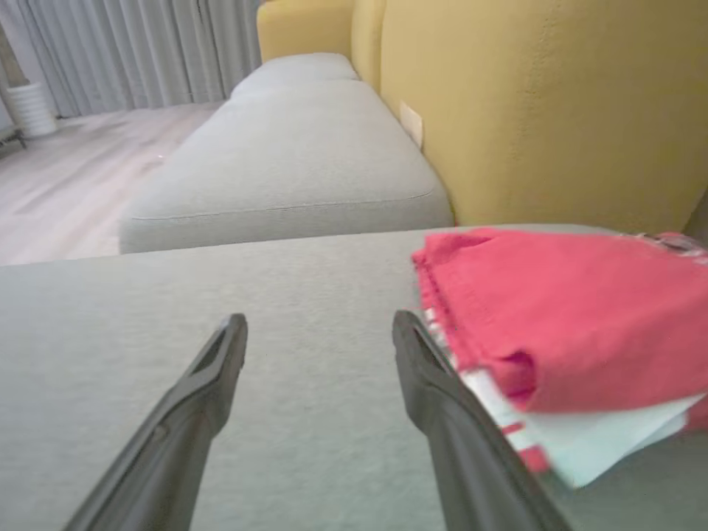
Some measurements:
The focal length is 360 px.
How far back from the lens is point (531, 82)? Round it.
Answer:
That's 45 cm.
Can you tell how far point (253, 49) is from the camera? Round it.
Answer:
Approximately 326 cm.
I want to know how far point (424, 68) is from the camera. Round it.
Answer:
Depth: 81 cm.
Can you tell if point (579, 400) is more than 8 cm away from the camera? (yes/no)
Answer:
yes
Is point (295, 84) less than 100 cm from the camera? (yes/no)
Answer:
no
